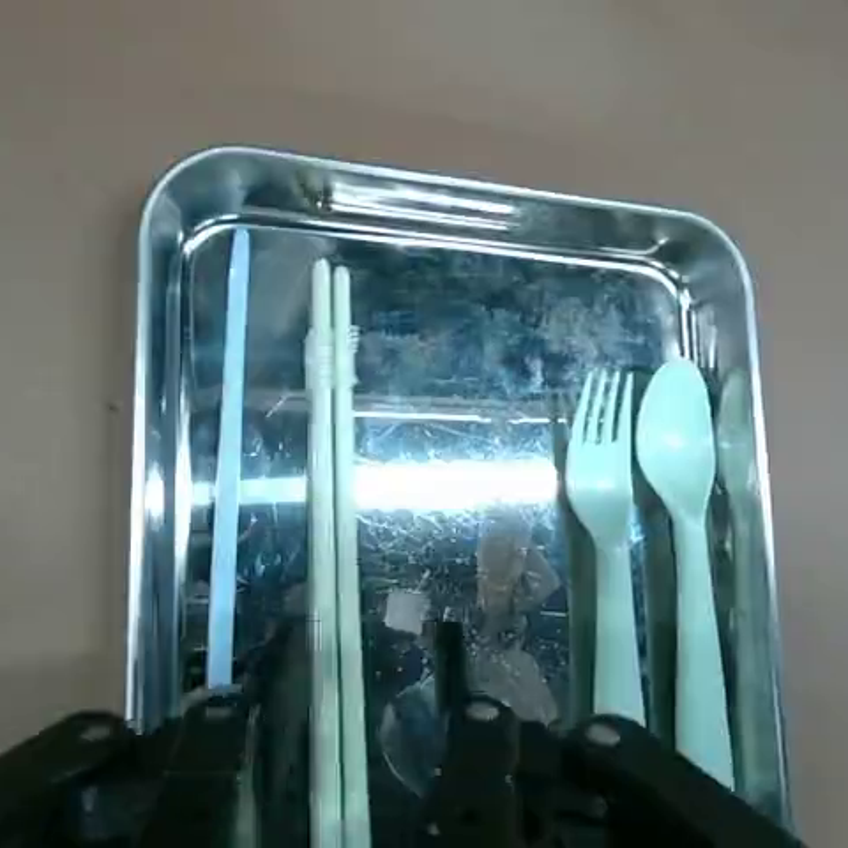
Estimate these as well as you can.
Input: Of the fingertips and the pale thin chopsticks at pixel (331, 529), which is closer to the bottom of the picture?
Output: the fingertips
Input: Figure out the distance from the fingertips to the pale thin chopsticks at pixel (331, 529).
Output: roughly 0.054 metres
